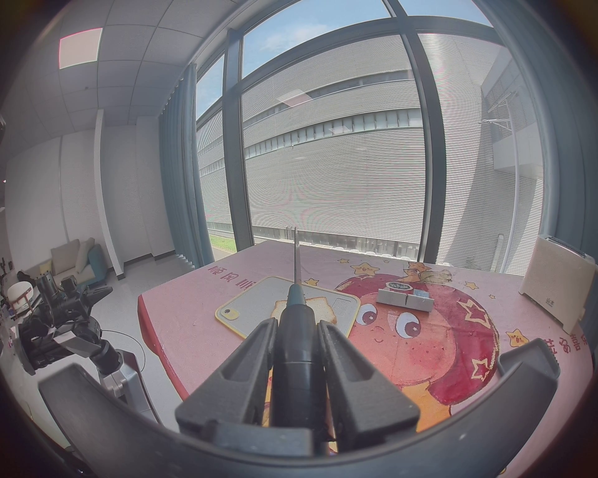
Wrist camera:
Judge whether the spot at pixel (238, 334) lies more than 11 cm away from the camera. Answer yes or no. Yes
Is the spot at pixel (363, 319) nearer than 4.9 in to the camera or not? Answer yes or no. No
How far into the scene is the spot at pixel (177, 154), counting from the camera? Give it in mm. 1566 mm
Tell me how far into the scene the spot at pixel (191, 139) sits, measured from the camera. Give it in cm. 146.8 cm
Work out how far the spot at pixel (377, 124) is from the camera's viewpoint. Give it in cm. 70.7 cm
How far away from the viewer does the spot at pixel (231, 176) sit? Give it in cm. 130.9 cm
